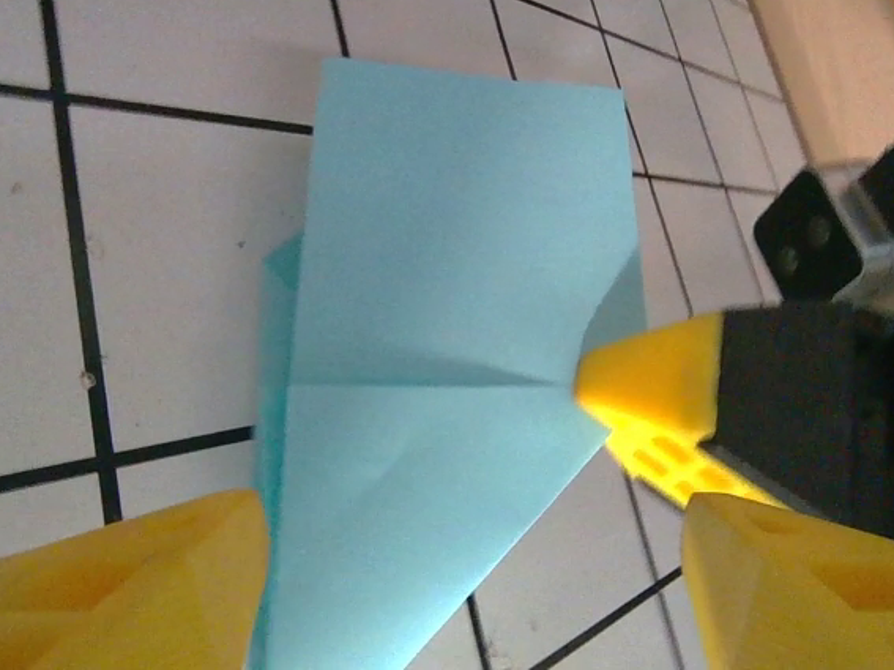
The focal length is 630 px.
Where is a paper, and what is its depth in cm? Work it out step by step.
Position in the image: (437, 309)
Endpoints: (264, 363), (572, 378)
Span in pixels = sqrt((572 - 264)^2 + (378 - 363)^2) = 308 px
Actual span ≈ 9.1 cm
Depth = focal length * actual span / span in pixels = 630 * 9.1 / 308 = 18.6 cm
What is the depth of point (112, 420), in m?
0.15
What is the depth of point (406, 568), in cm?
15.2
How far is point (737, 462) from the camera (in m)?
0.14
